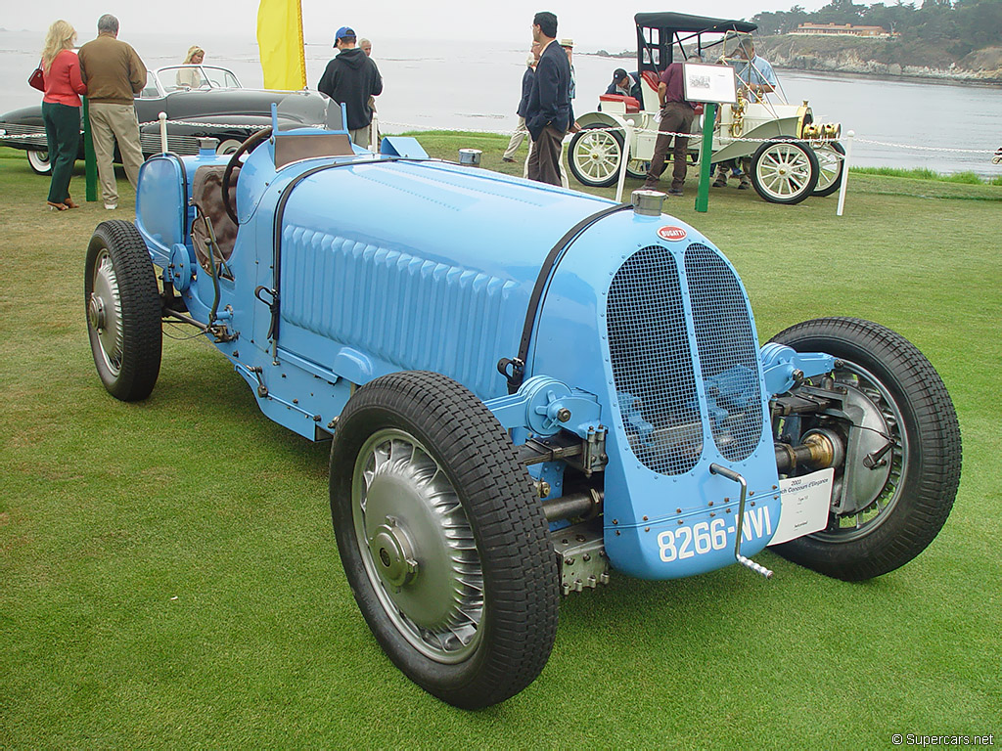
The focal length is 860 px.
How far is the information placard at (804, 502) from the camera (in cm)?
274.6
